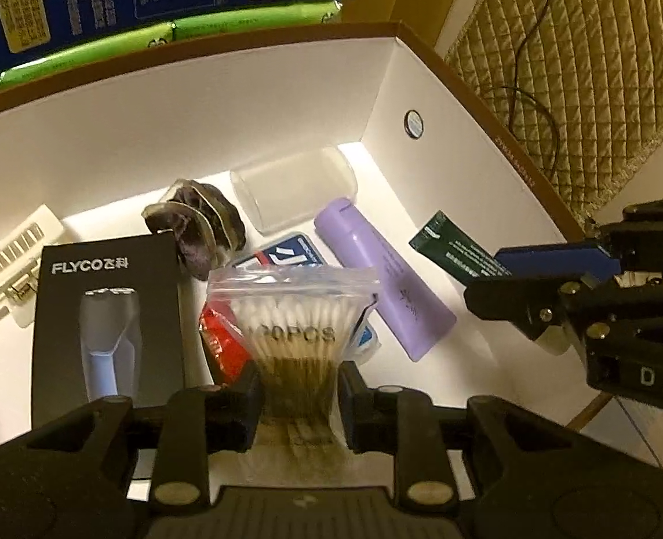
(1) Point to the black FLYCO box, then give the depth in centimeters. (Use can't see it if it's out of view.)
Solution: <107, 325>, 18.5 cm
(2) Distance of the spot at <266, 135> from the lens (centimeters)?
Solution: 28.3 cm
(3) How far away from the viewer does the spot at <229, 255> sit (centimeters)?
Solution: 23.9 cm
